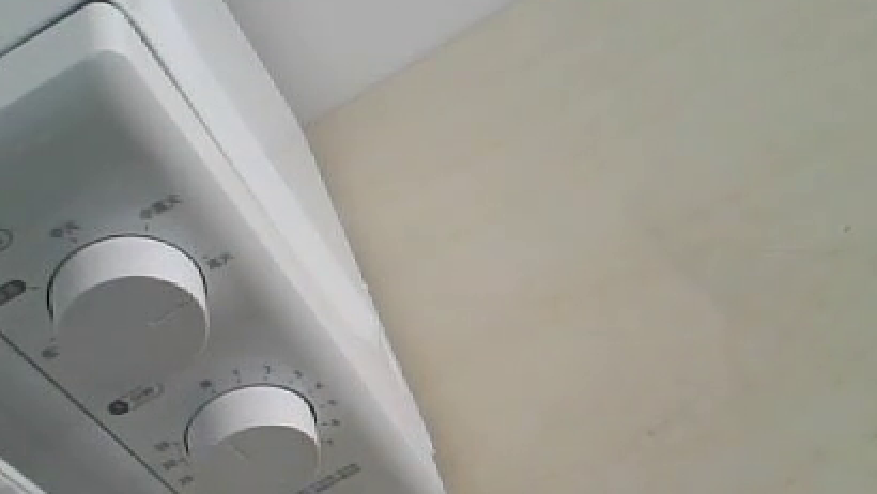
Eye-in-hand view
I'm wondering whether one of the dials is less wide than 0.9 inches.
nope
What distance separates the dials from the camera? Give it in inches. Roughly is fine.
12
